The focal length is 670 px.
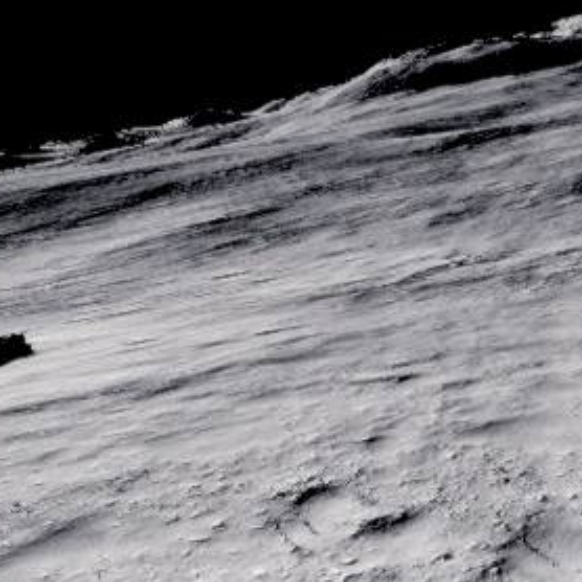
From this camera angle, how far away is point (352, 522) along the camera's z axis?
555 cm

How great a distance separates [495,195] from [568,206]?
6.67 metres

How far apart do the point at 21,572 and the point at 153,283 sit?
24.1 metres

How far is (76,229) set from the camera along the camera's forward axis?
181 ft

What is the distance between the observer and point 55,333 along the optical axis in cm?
2116

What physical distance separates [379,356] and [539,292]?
654 centimetres

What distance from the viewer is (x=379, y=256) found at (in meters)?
26.6

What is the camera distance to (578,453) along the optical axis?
6.11 meters

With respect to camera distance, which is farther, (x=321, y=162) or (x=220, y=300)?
(x=321, y=162)

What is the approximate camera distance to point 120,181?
75.5m

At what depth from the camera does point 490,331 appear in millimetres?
12573

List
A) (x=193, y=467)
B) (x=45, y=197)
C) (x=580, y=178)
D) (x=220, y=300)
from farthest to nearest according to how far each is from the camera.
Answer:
(x=45, y=197) > (x=580, y=178) > (x=220, y=300) > (x=193, y=467)

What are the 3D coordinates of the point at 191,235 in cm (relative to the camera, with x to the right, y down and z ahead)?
(-572, -340, 4317)

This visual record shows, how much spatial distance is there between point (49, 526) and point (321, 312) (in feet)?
38.0

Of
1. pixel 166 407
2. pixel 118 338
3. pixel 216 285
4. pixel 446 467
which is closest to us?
pixel 446 467

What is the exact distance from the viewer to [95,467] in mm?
8100

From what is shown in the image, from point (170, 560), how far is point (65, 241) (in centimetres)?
4734

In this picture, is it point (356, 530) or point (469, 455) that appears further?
point (469, 455)

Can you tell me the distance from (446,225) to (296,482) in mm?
26038

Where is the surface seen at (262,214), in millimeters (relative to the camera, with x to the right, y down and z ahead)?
(-1514, -5079, 45800)

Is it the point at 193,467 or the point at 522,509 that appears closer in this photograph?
the point at 522,509

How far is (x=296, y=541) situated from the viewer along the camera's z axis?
17.7ft

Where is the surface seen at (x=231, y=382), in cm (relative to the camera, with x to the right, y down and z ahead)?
(-90, 152, 1154)
